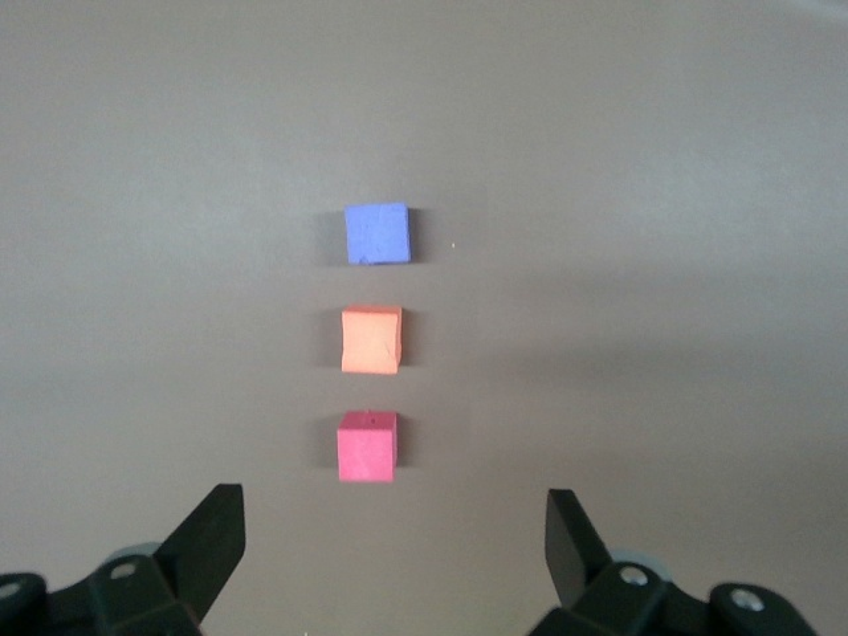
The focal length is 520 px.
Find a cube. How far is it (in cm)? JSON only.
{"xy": [378, 225], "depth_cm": 51.8}
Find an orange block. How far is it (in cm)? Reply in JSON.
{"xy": [369, 325], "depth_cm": 54.1}
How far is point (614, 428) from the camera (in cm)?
61.0
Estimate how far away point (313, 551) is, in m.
0.640
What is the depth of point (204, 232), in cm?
57.9
